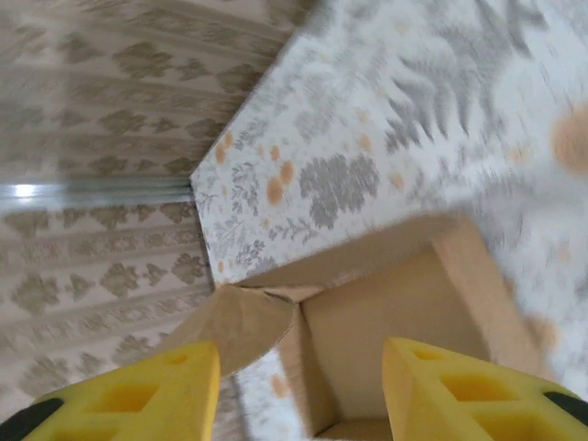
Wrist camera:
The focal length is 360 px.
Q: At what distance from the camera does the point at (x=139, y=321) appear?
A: About 68.9 centimeters
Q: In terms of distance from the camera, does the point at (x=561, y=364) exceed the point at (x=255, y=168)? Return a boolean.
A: False
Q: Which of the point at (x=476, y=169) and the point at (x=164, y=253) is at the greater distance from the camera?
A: The point at (x=164, y=253)
